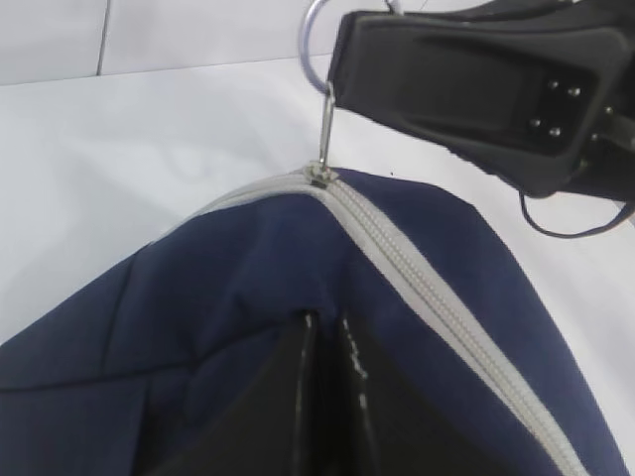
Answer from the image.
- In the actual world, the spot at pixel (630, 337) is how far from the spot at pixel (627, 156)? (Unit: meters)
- 0.507 m.
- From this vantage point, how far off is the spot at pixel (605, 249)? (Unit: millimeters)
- 644 mm.
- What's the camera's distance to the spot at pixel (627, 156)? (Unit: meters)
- 0.159 m.
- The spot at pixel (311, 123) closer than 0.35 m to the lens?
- No.
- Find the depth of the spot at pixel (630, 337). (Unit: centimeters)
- 56.7 cm.
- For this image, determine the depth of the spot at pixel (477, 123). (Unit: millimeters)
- 152 mm.
